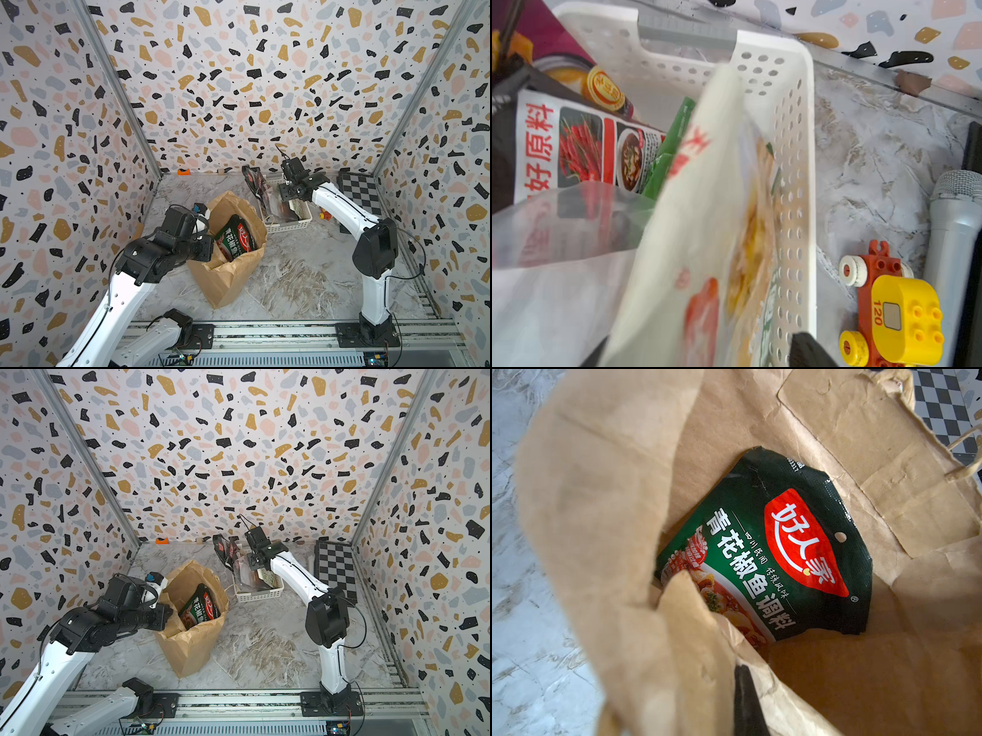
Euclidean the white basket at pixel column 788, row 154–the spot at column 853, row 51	21 cm
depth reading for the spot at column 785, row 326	23 cm
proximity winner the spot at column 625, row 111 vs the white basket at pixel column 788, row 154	The spot at column 625, row 111
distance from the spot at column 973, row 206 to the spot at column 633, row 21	35 cm
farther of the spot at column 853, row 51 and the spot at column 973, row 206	The spot at column 853, row 51
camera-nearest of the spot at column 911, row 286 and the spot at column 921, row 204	The spot at column 911, row 286
